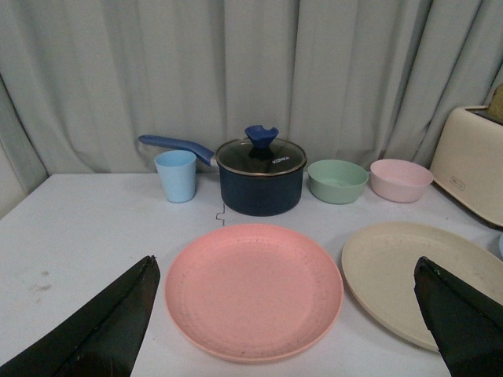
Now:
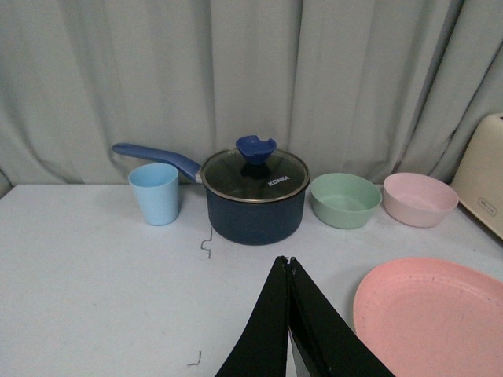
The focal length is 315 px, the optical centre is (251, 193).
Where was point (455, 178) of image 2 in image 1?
[432, 163]
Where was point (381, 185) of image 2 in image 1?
[368, 168]
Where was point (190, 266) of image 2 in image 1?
[207, 232]
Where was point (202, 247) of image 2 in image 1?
[217, 218]
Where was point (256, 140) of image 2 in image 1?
[261, 128]
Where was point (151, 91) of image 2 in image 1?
[173, 89]
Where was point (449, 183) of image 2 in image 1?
[428, 167]
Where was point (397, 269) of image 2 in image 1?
[379, 229]
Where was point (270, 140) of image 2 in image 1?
[273, 128]
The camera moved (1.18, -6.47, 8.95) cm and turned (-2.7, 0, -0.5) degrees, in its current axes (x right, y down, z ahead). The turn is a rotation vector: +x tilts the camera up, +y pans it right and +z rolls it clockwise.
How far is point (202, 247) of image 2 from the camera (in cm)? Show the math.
Same point in image 1: (217, 218)
Lens distortion: small
Without the rotation = (217, 218) rotated by (2.7, 0, 0.5) degrees = (217, 203)
Shift in y = 203 − 247 = -44 px
Pixels from centre = 203 − 193 = 10 px
Depth = (focal length × move down − pixels from centre × move ahead) / shift = (315 × (-6.47) − 10 × 8.95) / (-44) = (-2038.05 − 89.5) / (-44) = -2127.55 / (-44) = 48.4 cm
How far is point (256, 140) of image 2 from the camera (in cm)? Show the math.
Same point in image 1: (261, 128)
Lens distortion: small
Without the rotation = (261, 128) rotated by (2.7, 0, 0.5) degrees = (262, 112)
Shift in y = 112 − 140 = -28 px
Pixels from centre = 112 − 193 = -81 px
Depth = (focal length × move down − pixels from centre × move ahead) / shift = (315 × (-6.47) − (-81) × 8.95) / (-28) = (-2038.05 − (-724.95)) / (-28) = -1313.1 / (-28) = 46.9 cm
